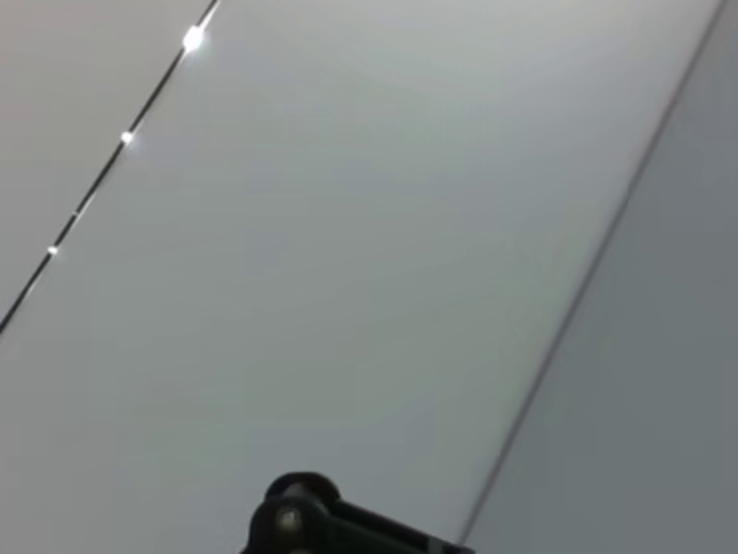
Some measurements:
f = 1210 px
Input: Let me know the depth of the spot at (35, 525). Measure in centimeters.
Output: Looks like 74.6 cm.
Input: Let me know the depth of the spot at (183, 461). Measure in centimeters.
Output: Looks like 79.3 cm.
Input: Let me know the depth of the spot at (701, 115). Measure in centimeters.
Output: Looks like 97.9 cm.
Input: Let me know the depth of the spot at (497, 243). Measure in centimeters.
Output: Looks like 92.7 cm.
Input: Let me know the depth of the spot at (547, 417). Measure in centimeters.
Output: Looks like 89.4 cm.
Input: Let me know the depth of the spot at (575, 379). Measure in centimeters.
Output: Looks like 89.7 cm.
